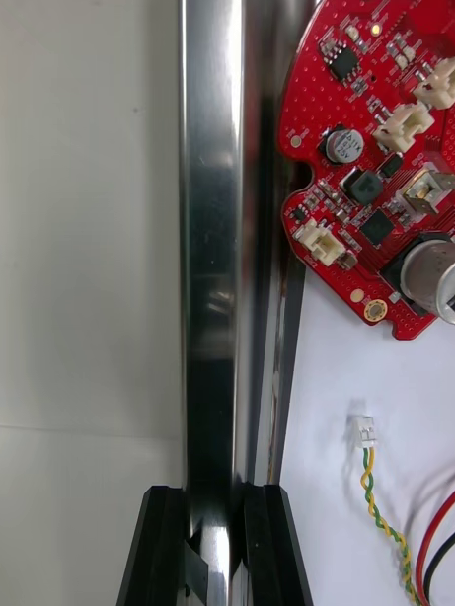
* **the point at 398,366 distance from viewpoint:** 0.109 m
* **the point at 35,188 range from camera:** 0.095 m
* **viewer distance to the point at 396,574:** 0.131 m
